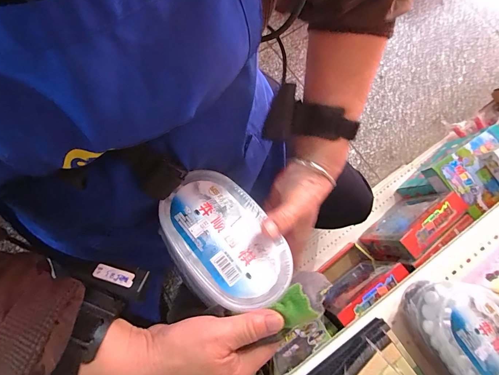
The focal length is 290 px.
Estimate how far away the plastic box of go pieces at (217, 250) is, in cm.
30.3
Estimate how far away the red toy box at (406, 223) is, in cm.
76.5
